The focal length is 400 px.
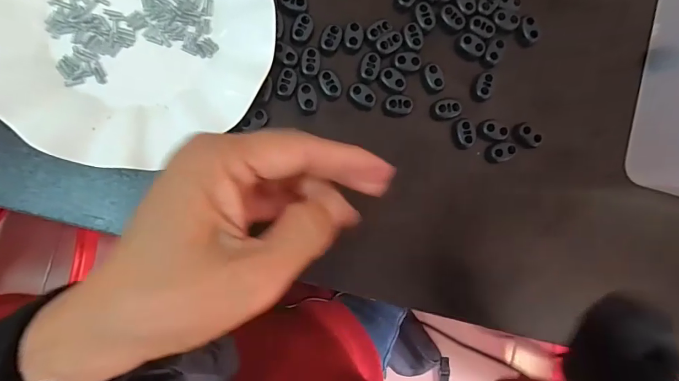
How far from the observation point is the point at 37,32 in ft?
0.83

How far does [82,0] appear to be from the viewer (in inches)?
10.18

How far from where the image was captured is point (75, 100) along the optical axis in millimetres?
254

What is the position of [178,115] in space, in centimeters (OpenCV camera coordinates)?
(-10.6, -4.9, 26.0)

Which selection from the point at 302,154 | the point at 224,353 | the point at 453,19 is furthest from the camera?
the point at 453,19

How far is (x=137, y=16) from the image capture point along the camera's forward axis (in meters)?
0.26

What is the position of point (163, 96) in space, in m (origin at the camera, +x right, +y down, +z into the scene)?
(-0.117, -0.063, 0.264)

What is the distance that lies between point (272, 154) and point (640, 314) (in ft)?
0.60

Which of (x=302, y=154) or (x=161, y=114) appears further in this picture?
(x=161, y=114)

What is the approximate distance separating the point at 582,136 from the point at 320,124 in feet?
0.66

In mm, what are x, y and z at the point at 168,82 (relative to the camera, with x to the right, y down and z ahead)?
(-115, -72, 265)

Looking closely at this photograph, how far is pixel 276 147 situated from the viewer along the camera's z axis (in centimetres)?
15.6

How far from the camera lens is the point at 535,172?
30.5 centimetres

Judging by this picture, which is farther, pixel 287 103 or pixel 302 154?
pixel 287 103

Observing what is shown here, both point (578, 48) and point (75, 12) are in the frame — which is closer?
point (75, 12)

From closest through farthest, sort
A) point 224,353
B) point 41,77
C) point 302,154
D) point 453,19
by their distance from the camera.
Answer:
1. point 302,154
2. point 224,353
3. point 41,77
4. point 453,19

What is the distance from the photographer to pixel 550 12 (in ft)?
1.03

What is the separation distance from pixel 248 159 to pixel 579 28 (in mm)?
294

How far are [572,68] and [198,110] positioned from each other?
0.916ft

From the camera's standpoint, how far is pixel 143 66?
265mm

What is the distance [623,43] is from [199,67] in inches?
12.57

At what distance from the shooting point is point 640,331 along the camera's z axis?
0.18m

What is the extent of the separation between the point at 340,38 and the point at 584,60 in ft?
0.62
